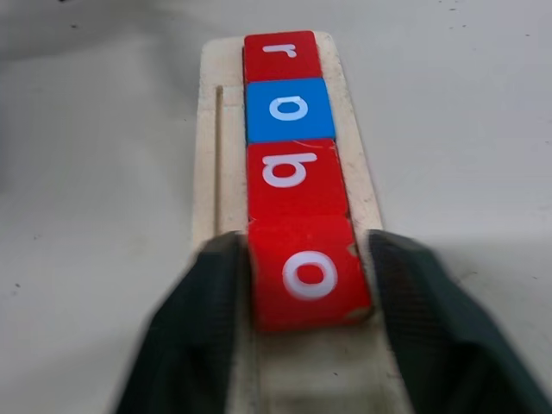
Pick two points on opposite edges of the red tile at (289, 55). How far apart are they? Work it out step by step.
True span: about 3.1 cm
Opposite edges: (244, 59), (317, 53)
Apparent span = sqrt((317 - 244)^2 + (59 - 53)^2) = 73 px
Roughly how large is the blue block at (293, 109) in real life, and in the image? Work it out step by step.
True span: about 3.1 cm
Opposite edges: (246, 113), (329, 107)
Apparent span = sqrt((329 - 246)^2 + (113 - 107)^2) = 83 px
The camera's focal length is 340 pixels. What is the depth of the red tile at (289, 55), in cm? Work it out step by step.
Distance = focal length * true span / apparent span = 340 * 3.1 / 73 = 14.4 cm
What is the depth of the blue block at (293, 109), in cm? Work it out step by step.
Distance = focal length * true span / apparent span = 340 * 3.1 / 83 = 12.7 cm
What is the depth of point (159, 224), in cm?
11.6
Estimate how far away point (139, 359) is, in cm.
6.2
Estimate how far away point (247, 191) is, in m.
0.110
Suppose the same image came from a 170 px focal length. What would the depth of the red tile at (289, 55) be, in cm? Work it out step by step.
Distance = focal length * true span / apparent span = 170 * 3.1 / 73 = 7.2 cm
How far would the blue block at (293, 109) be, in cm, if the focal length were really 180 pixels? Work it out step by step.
Distance = focal length * true span / apparent span = 180 * 3.1 / 83 = 6.7 cm
